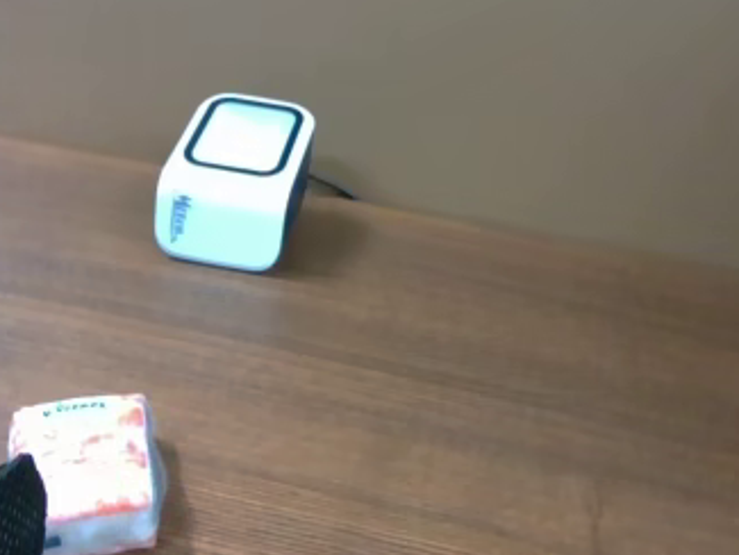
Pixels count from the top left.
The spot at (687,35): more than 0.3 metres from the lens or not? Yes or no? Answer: Yes
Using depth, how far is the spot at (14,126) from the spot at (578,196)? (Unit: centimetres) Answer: 50.8 centimetres
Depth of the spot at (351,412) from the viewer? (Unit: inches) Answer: 15.8 inches
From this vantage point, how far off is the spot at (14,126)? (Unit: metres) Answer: 0.676 metres
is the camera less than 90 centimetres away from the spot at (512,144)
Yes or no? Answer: Yes
